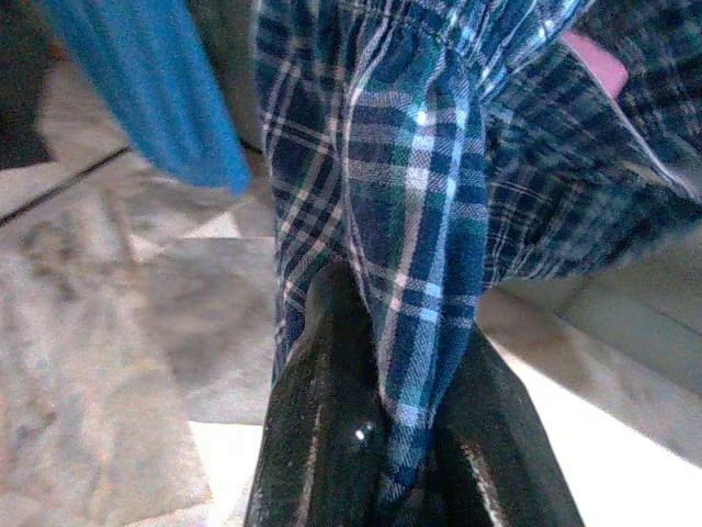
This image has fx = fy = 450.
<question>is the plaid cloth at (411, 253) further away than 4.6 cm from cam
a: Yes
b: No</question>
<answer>a: Yes</answer>
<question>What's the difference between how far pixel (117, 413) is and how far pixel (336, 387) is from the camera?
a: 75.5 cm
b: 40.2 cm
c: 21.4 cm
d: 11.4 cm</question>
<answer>a: 75.5 cm</answer>
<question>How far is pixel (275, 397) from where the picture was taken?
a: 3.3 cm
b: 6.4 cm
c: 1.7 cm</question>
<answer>b: 6.4 cm</answer>
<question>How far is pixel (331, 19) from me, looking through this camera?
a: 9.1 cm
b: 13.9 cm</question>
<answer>a: 9.1 cm</answer>
